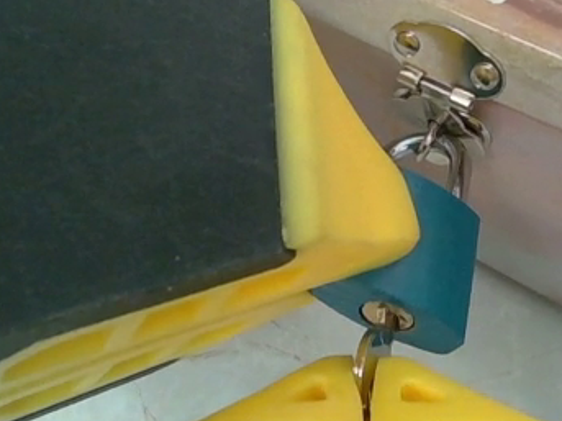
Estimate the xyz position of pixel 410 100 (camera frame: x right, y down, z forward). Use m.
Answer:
(0.026, -0.022, 0.126)

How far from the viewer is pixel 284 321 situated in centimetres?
18.1

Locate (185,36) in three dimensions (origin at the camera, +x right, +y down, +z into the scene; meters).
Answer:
(-0.010, -0.019, 0.070)

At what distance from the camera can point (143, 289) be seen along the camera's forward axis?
0.188ft

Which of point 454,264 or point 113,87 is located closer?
point 113,87

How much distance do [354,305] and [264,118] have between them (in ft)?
0.12

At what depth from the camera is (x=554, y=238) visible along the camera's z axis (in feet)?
0.46

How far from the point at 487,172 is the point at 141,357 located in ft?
0.27

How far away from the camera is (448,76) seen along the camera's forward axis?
0.374ft

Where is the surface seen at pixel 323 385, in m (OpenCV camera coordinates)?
(0.006, 0.022, 0.085)

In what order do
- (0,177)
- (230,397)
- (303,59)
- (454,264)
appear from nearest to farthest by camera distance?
(0,177)
(303,59)
(454,264)
(230,397)

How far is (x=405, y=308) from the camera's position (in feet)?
0.31

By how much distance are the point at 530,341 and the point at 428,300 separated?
0.09 metres

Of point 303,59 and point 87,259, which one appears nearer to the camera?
point 87,259

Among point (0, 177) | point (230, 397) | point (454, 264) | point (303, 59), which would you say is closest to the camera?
point (0, 177)

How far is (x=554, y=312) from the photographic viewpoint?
0.17 metres

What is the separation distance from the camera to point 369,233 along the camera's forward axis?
0.269ft

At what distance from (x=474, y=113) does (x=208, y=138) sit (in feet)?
0.23

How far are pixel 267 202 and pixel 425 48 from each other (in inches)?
2.43

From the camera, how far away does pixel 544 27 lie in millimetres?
100

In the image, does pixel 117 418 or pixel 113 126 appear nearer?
pixel 113 126

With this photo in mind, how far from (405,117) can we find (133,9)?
0.254 feet

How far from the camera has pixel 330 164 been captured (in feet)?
0.25
